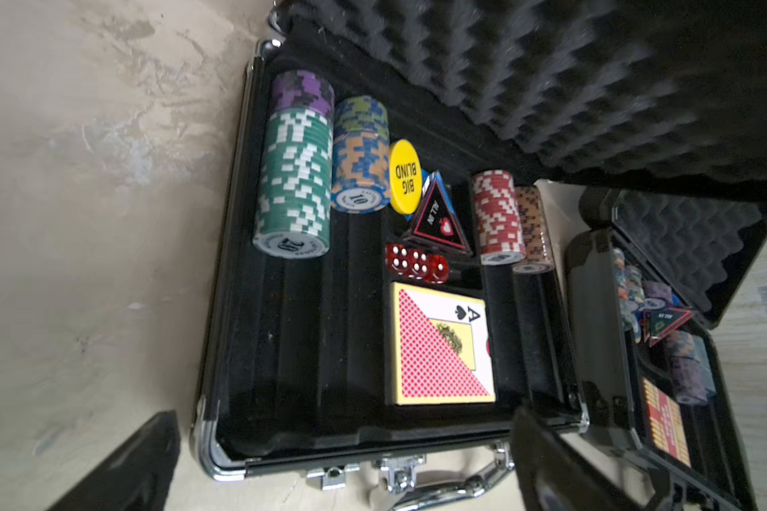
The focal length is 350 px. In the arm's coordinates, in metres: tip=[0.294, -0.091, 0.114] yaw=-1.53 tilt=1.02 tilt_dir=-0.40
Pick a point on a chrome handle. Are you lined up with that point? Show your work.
Chrome handle: at (394, 487)
Where the gripper would land if lowered straight down: (240, 411)
Gap right in the image ≈ 0.077 m
Gap up in the image ≈ -0.034 m
Image right, in the arm's axes = (cos(yaw), sin(yaw)) = (cos(-1.53), sin(-1.53)) = (0.041, -0.999)
Image up, in the arm's axes = (-sin(yaw), cos(yaw)) = (0.999, 0.041)
Move = gap right × image right + gap up × image up = 0.077 × (0.041, -0.999) + (-0.034) × (0.999, 0.041) = (-0.031, -0.078) m
New position = tip + move = (0.294, -0.091) + (-0.031, -0.078) = (0.263, -0.169) m
Distance to move = √((-0.031)² + (-0.078)²) = 0.084 m
Lined up (within 0.02 m)? 0.084 ≥ 0.02, so no
